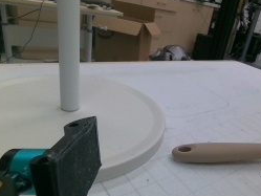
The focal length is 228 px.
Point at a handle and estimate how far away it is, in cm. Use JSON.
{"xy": [222, 151], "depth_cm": 21.9}
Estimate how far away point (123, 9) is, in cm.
240.1
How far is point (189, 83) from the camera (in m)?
0.431
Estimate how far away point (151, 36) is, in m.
2.242
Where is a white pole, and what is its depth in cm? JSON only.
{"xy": [68, 51], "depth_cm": 21.2}
